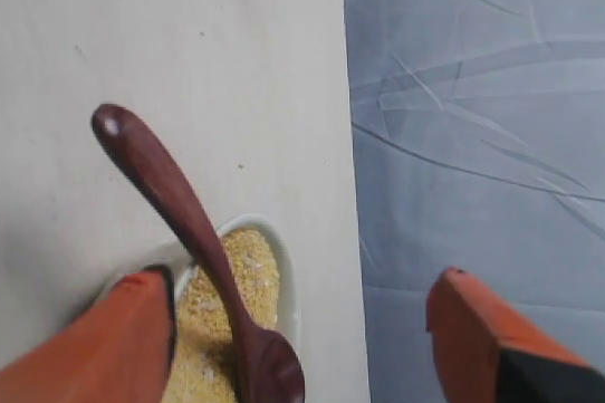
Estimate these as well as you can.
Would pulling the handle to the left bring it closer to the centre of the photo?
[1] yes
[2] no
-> [2] no
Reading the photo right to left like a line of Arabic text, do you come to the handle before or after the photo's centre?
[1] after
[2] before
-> [1] after
